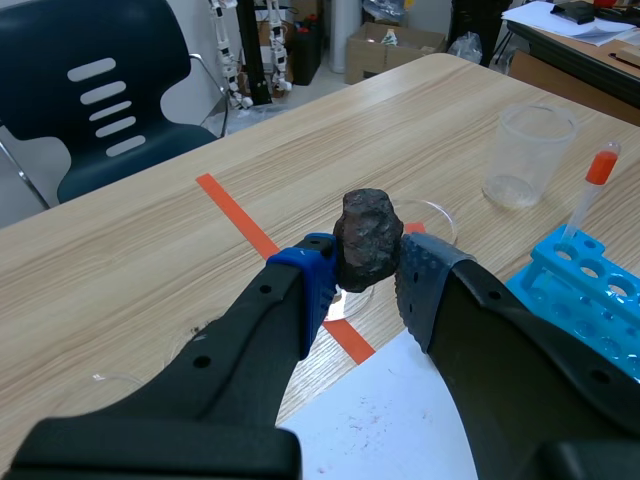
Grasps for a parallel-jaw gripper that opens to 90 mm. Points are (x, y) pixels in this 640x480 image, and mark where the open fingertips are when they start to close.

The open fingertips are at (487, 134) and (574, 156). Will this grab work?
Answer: Yes

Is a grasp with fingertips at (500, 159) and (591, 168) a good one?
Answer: No

